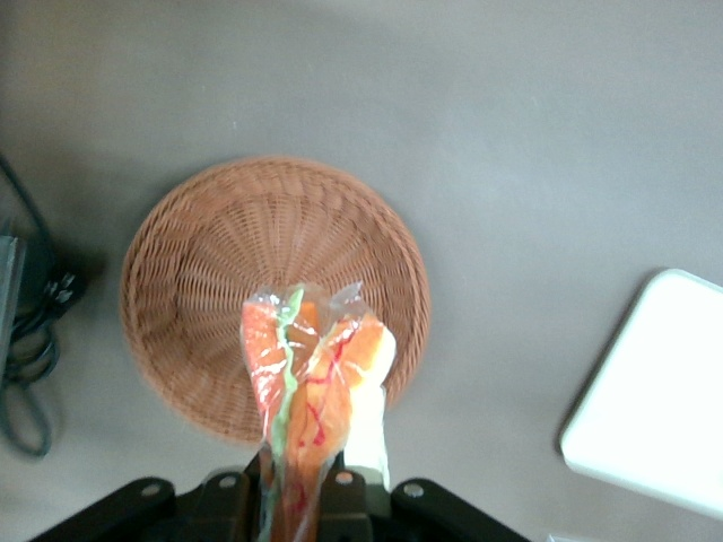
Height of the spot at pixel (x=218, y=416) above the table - 4 centimetres.
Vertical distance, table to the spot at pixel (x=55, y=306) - 2 centimetres.
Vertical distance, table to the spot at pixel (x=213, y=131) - 0 centimetres.
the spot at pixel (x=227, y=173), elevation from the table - 5 centimetres.
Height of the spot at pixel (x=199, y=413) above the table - 5 centimetres.
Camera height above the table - 45 centimetres.
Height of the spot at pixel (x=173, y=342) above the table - 2 centimetres.
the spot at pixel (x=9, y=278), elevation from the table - 7 centimetres.
